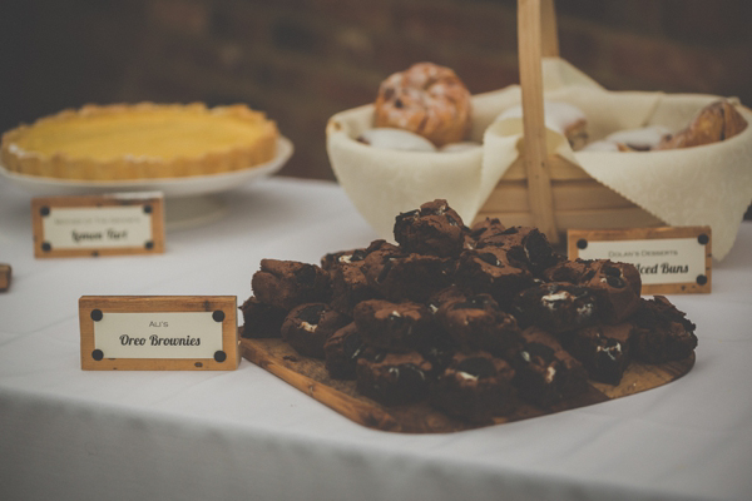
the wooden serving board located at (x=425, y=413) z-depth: 826 mm
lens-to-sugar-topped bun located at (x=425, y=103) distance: 1307 mm
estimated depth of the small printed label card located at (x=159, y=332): 912 mm
